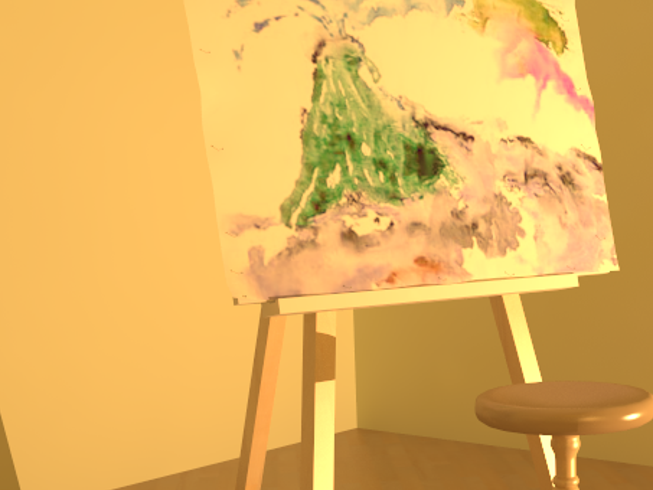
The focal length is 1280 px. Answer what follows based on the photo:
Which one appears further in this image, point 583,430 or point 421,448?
point 421,448

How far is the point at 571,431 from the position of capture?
2.24m

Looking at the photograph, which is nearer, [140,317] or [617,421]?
[617,421]

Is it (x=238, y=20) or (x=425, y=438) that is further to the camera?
(x=425, y=438)

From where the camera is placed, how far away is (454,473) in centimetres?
416

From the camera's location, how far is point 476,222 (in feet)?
9.30

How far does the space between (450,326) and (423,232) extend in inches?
77.6

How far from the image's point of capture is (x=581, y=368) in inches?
170

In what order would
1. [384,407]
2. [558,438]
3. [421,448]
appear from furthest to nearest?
[384,407] > [421,448] > [558,438]

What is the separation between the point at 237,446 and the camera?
455cm

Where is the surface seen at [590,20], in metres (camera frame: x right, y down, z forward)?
(0.87, -0.74, 4.22)

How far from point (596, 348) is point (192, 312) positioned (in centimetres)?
137

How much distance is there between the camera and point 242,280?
250cm

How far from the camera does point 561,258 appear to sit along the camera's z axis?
2.95 metres

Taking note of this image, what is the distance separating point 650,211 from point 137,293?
169 centimetres

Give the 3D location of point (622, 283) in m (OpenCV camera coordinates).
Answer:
(0.98, 0.12, 4.18)

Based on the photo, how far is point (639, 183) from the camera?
162 inches

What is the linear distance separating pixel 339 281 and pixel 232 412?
2024 mm

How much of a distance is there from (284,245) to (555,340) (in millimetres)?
2034

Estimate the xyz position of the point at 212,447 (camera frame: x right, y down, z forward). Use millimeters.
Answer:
(-395, 705, 4467)

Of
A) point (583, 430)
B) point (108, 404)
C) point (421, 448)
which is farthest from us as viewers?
point (421, 448)

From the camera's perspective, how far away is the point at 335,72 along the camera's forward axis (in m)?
2.71

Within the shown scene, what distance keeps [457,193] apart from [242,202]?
0.53 meters
